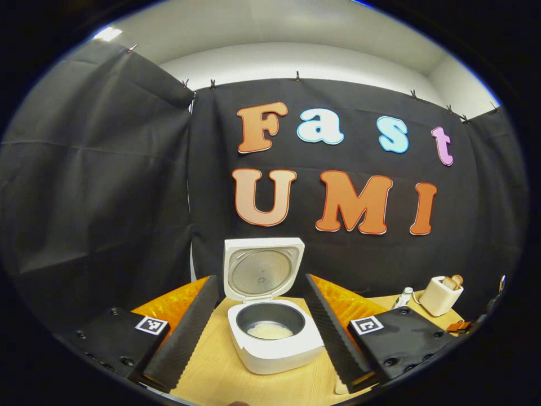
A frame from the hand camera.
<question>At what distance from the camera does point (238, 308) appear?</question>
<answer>About 47 cm.</answer>
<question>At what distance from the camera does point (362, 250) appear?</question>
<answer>About 80 cm.</answer>
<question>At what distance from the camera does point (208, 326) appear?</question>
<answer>About 48 cm.</answer>
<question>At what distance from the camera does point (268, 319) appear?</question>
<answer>About 50 cm.</answer>
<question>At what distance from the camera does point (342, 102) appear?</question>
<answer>About 80 cm.</answer>
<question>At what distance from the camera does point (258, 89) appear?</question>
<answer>About 88 cm.</answer>
